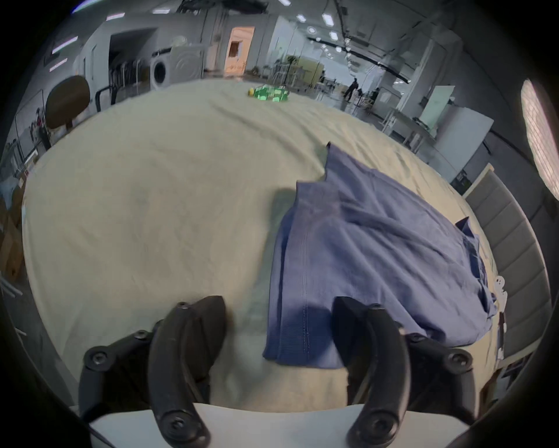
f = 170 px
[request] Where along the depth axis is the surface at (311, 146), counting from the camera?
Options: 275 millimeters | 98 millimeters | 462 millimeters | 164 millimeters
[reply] 275 millimeters
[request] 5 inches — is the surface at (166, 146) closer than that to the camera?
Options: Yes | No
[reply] No
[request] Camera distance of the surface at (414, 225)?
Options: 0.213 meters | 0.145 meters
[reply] 0.213 meters
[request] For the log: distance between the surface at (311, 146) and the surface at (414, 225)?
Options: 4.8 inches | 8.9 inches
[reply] 8.9 inches
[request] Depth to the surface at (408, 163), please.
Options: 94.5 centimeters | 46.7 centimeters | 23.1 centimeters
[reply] 46.7 centimeters
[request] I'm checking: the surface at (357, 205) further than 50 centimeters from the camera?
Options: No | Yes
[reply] No
